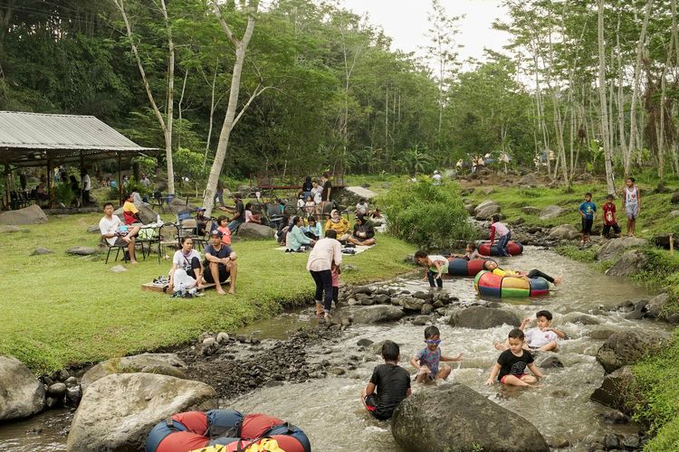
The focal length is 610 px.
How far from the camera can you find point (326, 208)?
884 inches

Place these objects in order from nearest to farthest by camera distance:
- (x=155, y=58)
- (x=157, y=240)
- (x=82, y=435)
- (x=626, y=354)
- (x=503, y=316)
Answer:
(x=82, y=435) < (x=626, y=354) < (x=503, y=316) < (x=157, y=240) < (x=155, y=58)

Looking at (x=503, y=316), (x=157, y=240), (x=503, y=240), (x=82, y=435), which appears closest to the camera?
(x=82, y=435)

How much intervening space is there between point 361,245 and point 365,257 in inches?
54.6

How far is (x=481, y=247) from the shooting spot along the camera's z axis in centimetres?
1848

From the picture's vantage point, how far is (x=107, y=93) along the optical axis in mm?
37969

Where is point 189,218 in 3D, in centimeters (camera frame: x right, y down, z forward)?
(-433, -22, 1770)

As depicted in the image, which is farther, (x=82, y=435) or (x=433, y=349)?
(x=433, y=349)

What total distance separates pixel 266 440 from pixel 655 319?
27.3 ft

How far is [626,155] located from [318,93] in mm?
14092

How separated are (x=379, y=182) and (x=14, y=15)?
25.5 metres

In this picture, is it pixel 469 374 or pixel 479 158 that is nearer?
pixel 469 374

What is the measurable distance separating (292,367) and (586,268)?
10.2 m

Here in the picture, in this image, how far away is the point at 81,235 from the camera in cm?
1923

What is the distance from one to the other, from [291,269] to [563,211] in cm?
1490

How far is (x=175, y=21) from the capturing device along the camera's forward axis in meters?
21.6

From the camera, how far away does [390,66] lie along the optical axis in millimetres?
48906

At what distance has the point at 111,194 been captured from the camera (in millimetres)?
28578

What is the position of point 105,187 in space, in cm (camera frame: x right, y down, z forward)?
(-1301, -214, 3406)

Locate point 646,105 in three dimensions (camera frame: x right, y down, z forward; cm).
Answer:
(1256, -494, 2505)

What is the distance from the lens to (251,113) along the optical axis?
40000mm

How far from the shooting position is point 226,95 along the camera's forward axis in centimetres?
3747

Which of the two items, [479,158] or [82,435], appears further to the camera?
[479,158]
